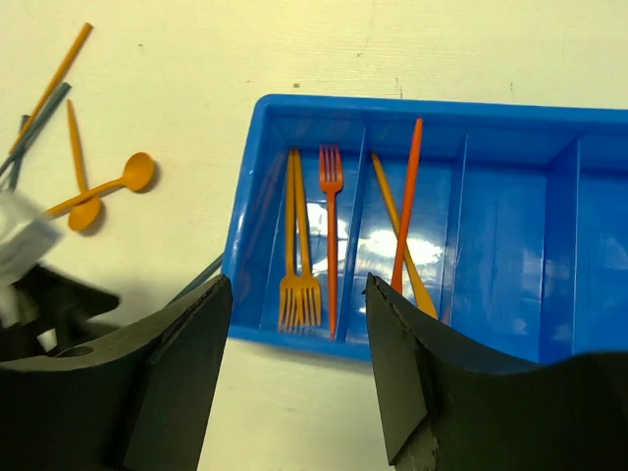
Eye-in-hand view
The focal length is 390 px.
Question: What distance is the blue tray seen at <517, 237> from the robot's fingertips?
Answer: 26.6 cm

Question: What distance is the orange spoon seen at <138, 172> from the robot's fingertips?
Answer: 33.4 cm

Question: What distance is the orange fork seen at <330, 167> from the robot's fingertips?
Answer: 24.3 cm

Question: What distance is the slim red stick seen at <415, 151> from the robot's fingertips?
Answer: 19.7 cm

